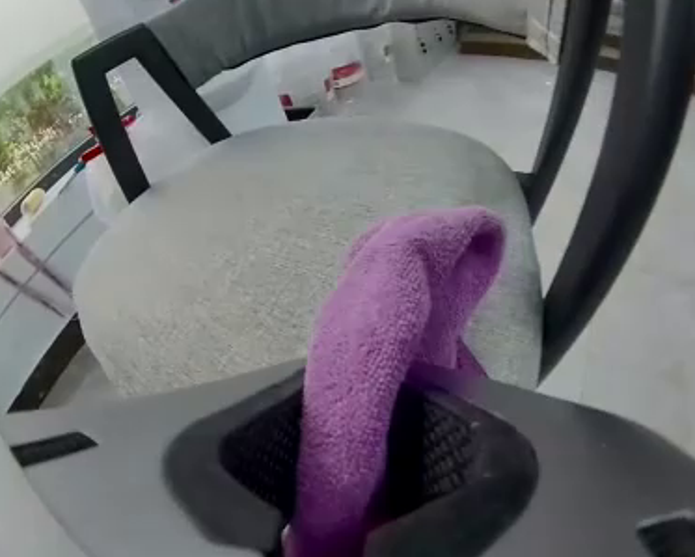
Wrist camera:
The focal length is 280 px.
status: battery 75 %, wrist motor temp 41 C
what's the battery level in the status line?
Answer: 75 %
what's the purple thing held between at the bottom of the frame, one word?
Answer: jaws
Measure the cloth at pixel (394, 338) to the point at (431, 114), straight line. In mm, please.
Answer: 1310
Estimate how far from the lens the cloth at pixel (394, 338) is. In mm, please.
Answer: 78
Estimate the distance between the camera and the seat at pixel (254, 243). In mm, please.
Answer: 212
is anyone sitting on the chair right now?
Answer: no, it's unoccupied
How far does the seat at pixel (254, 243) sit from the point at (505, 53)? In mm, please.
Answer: 2186
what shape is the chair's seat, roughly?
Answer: rounded, with curved edges
